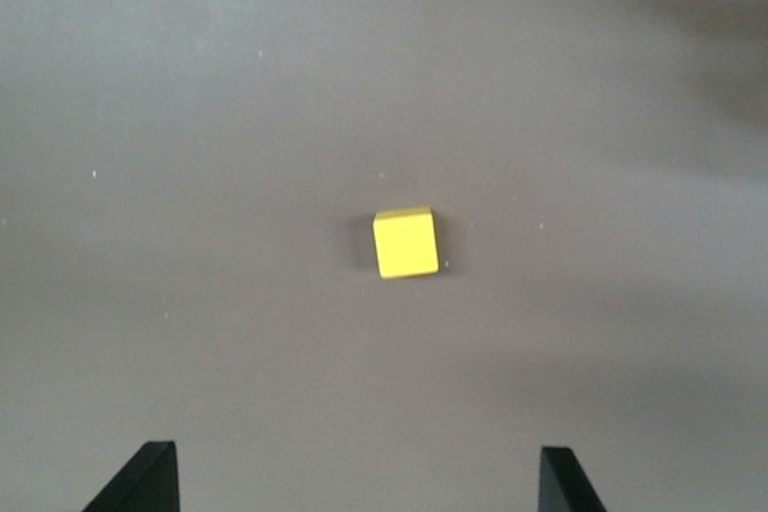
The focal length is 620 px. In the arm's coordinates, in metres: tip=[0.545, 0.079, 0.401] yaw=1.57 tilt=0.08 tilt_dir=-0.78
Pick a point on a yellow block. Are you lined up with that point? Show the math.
Yellow block: pixel (403, 233)
Going straight down, the gripper lands at: (411, 236)
Error right in the picture: about -0.005 m
Error up in the picture: about 0.003 m
Picture right, in the arm's axes = (cos(yaw), sin(yaw)) = (cos(1.57), sin(1.57)) = (0.001, 1.000)
Picture up, in the arm's axes = (-sin(yaw), cos(yaw)) = (-1.000, 0.001)
Move = error right * picture right + error up * picture up = -0.005 * (0.001, 1.000) + 0.003 * (-1.000, 0.001) = (-0.003, -0.005) m
New position = tip + move = (0.545, 0.079) + (-0.003, -0.005) = (0.542, 0.074) m
Length of the move = sqrt((-0.003)^2 + (-0.005)^2) = 0.006 m
Lined up (within 0.02 m)? 0.006 < 0.02, so yes
